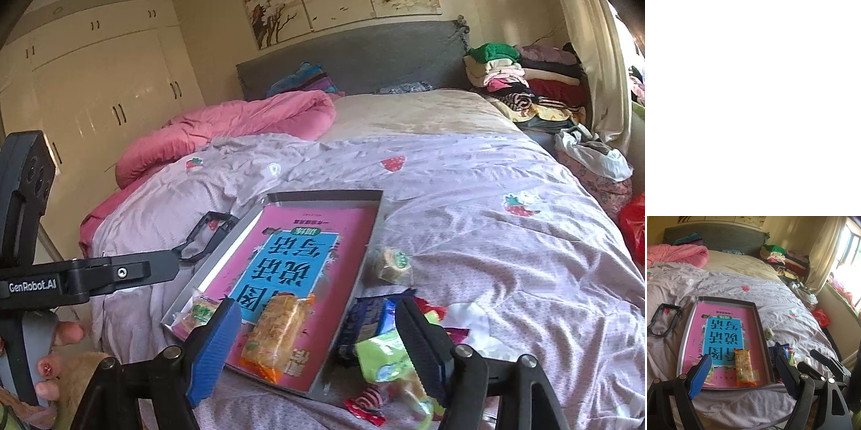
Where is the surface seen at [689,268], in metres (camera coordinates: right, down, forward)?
(-0.361, -0.328, 0.443)

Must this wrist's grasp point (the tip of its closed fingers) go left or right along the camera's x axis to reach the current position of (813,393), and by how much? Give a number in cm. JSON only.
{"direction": "right", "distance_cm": 5.7}

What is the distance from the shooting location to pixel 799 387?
64 mm

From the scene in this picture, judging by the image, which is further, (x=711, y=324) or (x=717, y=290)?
(x=717, y=290)

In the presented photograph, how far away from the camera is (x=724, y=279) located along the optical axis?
54.0 centimetres

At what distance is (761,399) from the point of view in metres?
0.201

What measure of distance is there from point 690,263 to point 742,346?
0.705 meters

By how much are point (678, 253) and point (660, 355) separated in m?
0.805

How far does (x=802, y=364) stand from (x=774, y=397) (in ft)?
0.506

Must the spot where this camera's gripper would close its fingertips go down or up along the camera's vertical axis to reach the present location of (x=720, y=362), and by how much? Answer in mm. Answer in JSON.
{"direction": "down", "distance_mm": 58}

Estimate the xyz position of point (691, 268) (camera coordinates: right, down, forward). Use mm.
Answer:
(-352, -327, 453)

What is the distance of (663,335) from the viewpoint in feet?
0.678

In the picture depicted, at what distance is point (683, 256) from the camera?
1.768 feet

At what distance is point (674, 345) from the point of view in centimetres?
20.9

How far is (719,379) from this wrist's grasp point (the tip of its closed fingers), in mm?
136

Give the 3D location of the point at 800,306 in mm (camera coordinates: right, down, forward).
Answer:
(321, -114, 639)

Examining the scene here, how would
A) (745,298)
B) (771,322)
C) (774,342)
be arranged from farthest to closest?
(745,298) > (771,322) > (774,342)

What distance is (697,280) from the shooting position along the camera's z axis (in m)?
0.449

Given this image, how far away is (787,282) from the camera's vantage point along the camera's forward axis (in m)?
1.628

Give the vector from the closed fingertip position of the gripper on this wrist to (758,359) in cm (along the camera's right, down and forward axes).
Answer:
(2.7, 6.0, 14.9)

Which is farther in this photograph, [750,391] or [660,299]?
[660,299]

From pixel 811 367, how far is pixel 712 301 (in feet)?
1.217

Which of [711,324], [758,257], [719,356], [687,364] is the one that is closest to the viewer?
[687,364]

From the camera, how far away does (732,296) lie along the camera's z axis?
0.442m

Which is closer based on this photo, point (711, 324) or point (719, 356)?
point (719, 356)

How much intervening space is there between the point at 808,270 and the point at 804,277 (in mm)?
172

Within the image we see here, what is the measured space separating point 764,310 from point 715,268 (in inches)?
23.25
